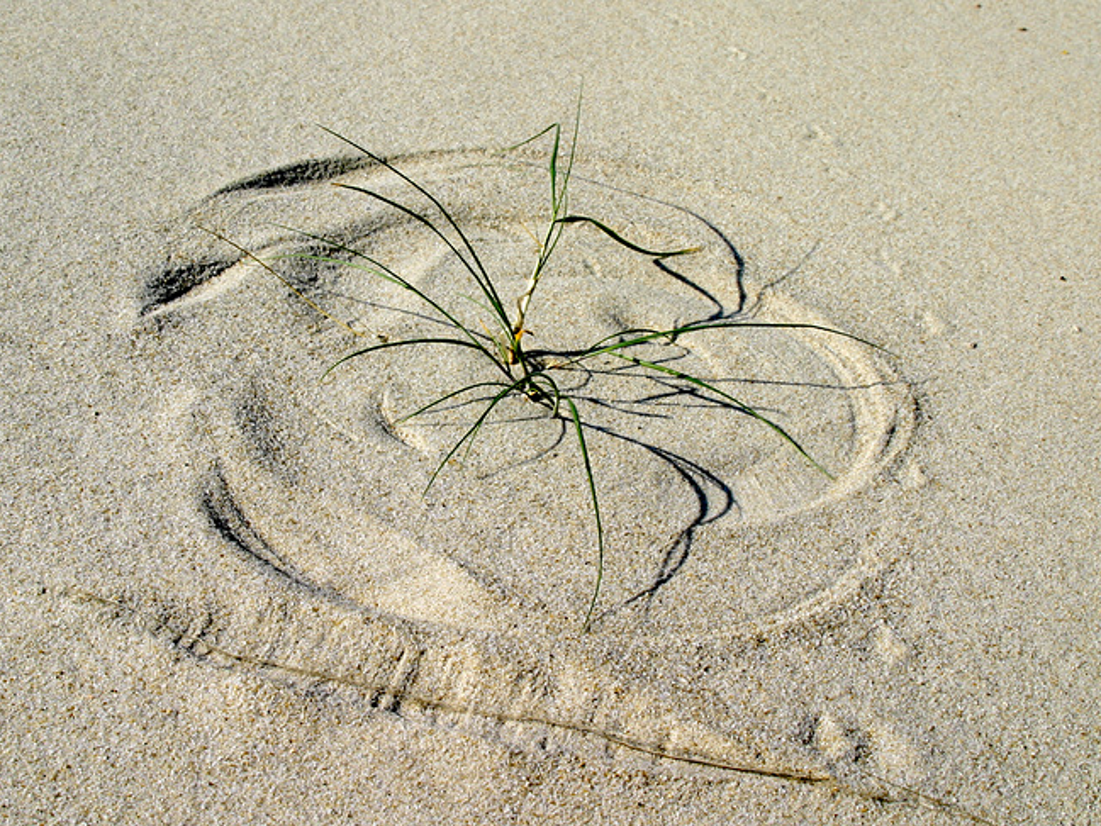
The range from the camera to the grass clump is 1.096m.
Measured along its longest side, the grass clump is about 0.400m.
